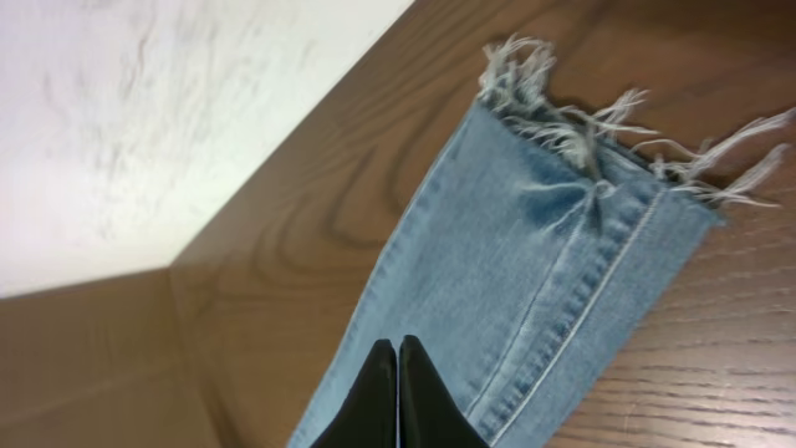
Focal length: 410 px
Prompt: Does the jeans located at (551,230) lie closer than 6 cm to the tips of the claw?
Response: No.

